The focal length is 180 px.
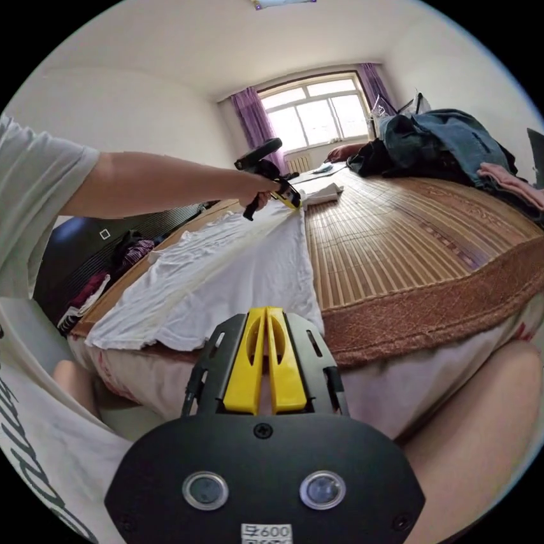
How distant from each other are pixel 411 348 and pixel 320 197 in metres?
0.625

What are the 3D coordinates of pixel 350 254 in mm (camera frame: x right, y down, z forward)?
(142, -33, 310)

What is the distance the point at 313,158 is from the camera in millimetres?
4109

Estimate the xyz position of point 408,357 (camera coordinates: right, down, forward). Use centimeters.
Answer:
(13.7, 8.1, 13.6)

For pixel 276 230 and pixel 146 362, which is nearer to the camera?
pixel 146 362

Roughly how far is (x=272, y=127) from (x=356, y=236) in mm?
4941

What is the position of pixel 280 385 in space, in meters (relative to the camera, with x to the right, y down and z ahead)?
(0.004, 0.044, 0.061)

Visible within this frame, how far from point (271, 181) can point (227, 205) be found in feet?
3.753

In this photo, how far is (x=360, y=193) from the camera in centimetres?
60.5

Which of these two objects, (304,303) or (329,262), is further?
(329,262)

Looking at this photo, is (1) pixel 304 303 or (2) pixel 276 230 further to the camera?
(2) pixel 276 230

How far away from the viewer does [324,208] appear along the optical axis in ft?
1.925

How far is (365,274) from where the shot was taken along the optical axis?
252 mm

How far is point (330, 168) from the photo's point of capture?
1.434 m

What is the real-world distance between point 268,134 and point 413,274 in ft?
16.392

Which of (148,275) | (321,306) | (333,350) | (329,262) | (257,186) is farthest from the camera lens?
(148,275)

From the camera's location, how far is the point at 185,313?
32.0 cm

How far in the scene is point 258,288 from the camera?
1.059ft

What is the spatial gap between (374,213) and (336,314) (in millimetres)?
345

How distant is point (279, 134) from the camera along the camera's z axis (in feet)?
12.854

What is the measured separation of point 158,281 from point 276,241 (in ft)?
1.346

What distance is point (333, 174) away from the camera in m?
1.119

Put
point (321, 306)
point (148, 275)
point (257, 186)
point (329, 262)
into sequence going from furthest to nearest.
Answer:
1. point (148, 275)
2. point (257, 186)
3. point (329, 262)
4. point (321, 306)
